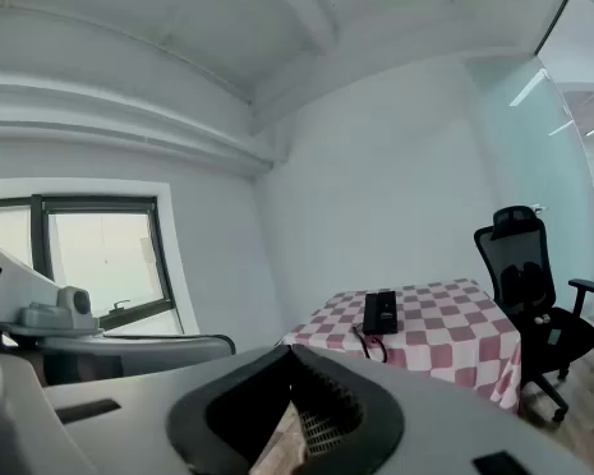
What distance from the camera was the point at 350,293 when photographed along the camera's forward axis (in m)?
0.975

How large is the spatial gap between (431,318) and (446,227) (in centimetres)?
73.5

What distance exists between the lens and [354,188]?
1.187 metres

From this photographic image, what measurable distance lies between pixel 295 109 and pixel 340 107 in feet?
1.089

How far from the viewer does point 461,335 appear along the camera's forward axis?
0.386 m

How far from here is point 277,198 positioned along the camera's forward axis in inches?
56.02

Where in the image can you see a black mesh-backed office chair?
[534,293]

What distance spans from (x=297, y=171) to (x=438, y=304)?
3.814 ft

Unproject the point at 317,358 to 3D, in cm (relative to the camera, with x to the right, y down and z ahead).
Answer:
(1.1, 6.1, 8.8)

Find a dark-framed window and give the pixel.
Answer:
(99, 259)

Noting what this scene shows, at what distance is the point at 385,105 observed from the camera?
1.065 m

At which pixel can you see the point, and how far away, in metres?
[289, 351], 0.096 metres

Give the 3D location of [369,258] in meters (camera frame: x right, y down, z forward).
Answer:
(0.455, 0.129, 1.160)

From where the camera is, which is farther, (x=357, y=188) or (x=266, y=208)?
(x=266, y=208)

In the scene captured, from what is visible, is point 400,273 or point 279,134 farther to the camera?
point 279,134

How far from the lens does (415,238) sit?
1056 millimetres

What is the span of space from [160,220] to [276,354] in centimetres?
105.9

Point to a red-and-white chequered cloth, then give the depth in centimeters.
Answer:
[461, 321], 43.9 centimeters

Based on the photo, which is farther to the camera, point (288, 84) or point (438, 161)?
point (288, 84)

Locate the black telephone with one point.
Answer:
[378,313]

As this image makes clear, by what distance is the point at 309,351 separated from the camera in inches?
3.80

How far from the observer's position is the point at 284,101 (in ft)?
4.410
